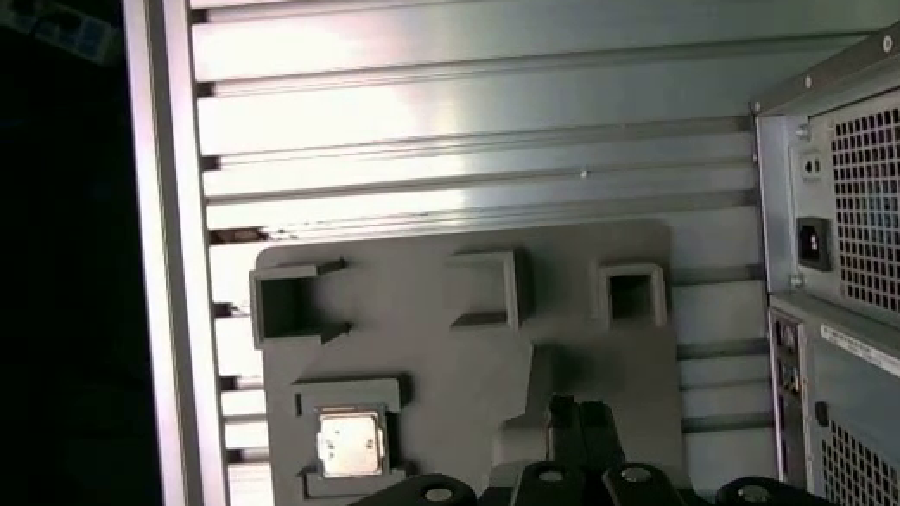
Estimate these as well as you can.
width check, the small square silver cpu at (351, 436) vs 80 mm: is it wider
No
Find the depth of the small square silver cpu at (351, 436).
34.8 cm
